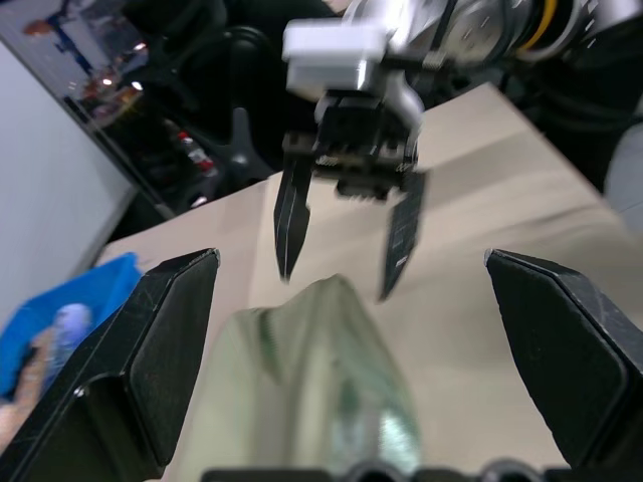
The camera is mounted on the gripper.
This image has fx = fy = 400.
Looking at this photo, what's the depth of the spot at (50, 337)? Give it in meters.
0.563

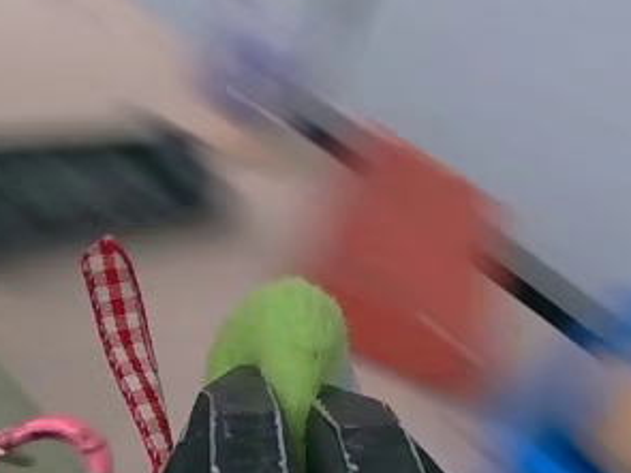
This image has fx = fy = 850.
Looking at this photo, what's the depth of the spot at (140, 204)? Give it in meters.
0.513

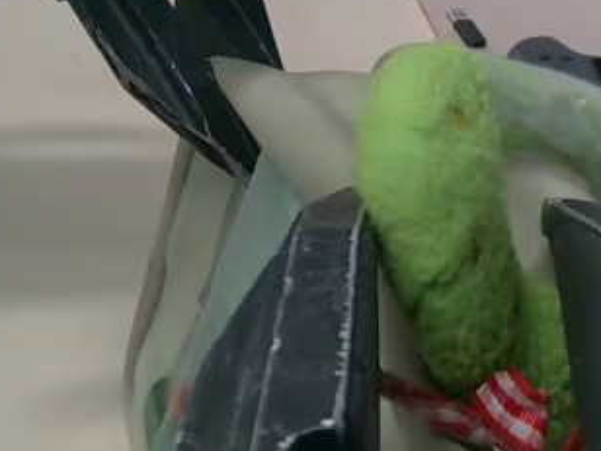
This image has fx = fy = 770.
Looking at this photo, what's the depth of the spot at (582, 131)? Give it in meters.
0.109

